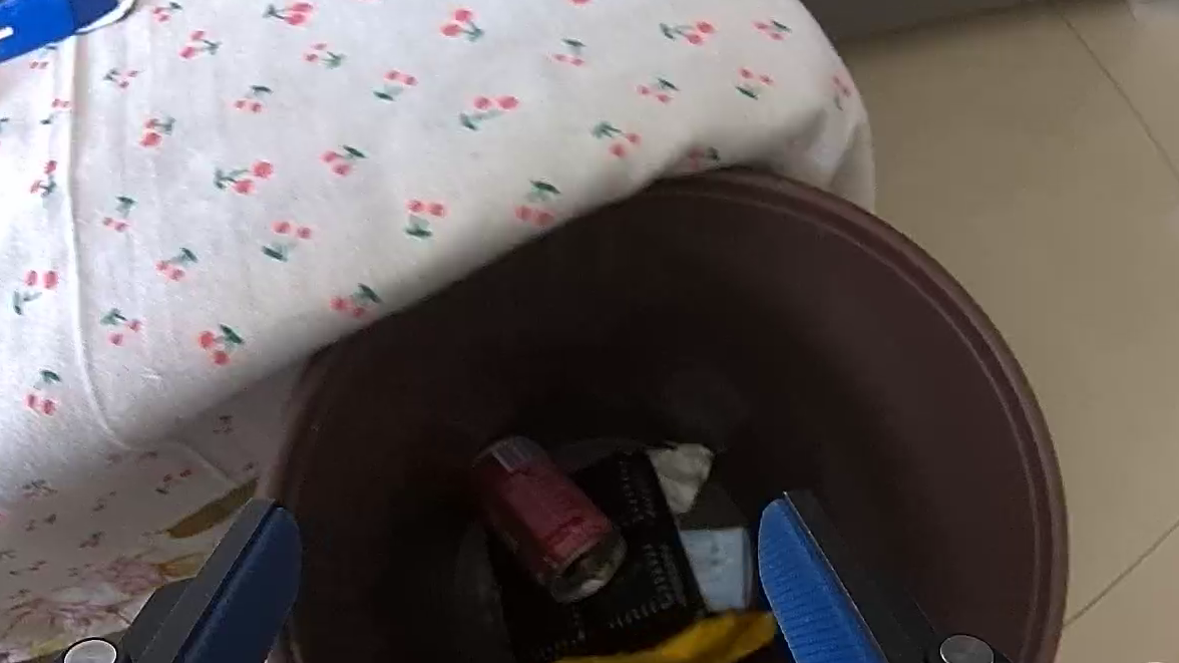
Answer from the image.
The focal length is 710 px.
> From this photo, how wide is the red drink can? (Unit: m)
roughly 0.047 m
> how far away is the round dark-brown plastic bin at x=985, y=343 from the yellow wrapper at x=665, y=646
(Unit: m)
roughly 0.215 m
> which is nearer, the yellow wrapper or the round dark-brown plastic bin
the round dark-brown plastic bin
